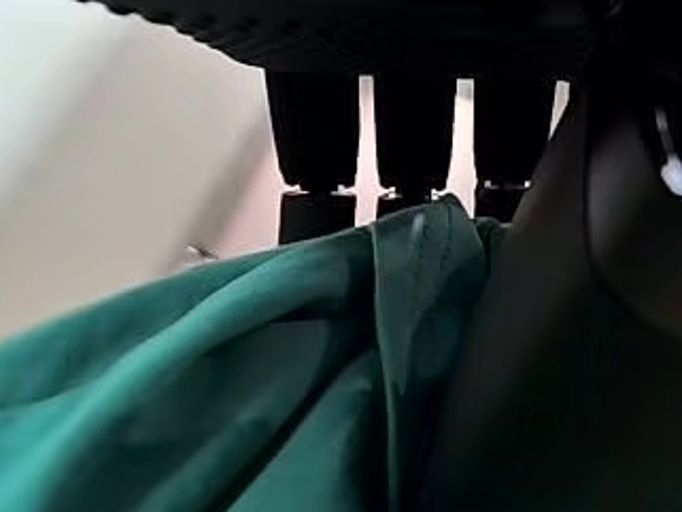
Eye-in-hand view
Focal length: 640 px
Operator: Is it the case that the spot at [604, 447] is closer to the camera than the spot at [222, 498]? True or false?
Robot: true
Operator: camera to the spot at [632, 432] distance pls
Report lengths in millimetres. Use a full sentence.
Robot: The spot at [632, 432] sits 58 mm from the camera.
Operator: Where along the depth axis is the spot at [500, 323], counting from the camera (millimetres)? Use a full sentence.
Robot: Along the camera's viewing axis, the spot at [500, 323] is 65 mm out.
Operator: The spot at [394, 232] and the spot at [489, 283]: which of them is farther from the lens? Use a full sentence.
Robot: Comparing how far the spot at [394, 232] and the spot at [489, 283] are from the camera, the farther is the spot at [394, 232].
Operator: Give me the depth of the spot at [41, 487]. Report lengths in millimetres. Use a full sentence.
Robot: The spot at [41, 487] is at a depth of 93 mm.
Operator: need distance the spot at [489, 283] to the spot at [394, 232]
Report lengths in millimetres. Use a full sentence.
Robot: The segment joining the spot at [489, 283] and the spot at [394, 232] has a length of 27 mm.
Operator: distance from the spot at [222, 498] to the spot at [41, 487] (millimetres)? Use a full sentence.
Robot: The spot at [41, 487] lies at a distance from the spot at [222, 498] of about 22 mm.
